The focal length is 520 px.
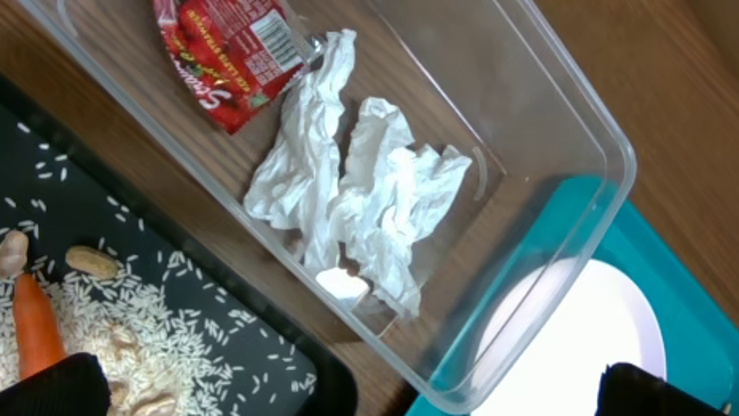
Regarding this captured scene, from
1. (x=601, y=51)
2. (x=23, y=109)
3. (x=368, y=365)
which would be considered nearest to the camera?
(x=23, y=109)

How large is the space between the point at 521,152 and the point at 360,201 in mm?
126

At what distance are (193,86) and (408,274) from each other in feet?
0.55

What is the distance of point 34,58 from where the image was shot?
0.26m

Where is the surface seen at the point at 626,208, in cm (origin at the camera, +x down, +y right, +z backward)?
(0.0, 20.6, -42.0)

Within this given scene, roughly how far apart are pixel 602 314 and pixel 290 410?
0.26 metres

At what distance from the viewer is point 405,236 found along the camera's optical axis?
329 mm

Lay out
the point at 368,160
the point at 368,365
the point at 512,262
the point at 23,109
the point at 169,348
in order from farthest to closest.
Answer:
the point at 512,262 > the point at 368,365 > the point at 368,160 > the point at 169,348 > the point at 23,109

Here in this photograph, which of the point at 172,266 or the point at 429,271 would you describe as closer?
the point at 172,266

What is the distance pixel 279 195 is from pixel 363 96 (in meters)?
0.09

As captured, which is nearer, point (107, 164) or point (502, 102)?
point (107, 164)

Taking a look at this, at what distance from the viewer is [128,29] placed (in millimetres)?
277

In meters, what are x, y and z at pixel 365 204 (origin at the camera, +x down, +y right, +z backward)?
(-0.002, -0.003, -0.315)

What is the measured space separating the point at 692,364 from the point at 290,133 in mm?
411

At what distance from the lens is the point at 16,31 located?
0.26 m

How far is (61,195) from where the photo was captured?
0.26 metres

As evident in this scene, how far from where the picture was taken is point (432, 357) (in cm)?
35.7

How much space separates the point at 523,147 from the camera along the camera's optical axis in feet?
1.17

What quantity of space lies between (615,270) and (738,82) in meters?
0.26

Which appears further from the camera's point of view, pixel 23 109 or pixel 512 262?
pixel 512 262

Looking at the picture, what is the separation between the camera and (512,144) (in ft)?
1.19

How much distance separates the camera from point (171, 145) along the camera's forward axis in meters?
0.27

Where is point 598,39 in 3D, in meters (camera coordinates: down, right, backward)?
(-0.139, 0.188, -0.427)
